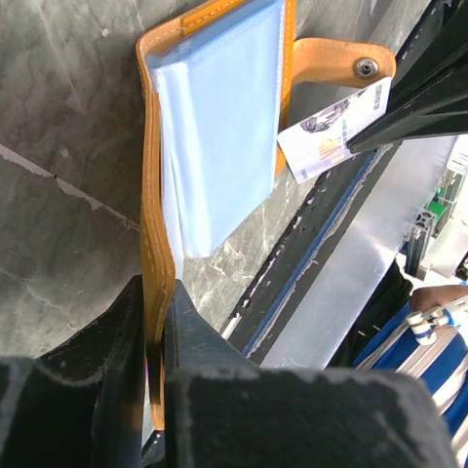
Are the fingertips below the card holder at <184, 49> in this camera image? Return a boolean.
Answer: True
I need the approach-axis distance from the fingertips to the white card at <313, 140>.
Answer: 9.6 centimeters
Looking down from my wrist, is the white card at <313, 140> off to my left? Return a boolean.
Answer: False
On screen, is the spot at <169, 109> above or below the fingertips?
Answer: Above
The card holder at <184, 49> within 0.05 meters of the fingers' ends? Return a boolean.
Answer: False
